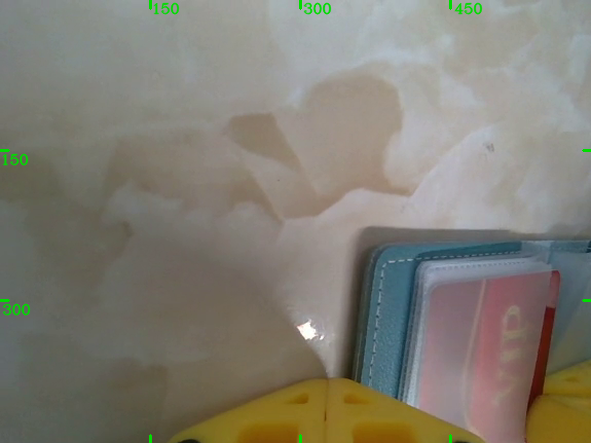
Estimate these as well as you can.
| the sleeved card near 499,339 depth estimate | 11 centimetres. |
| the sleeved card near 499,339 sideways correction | 5 centimetres to the right. |
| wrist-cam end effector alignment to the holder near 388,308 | 1 centimetre to the right; 2 centimetres up. |
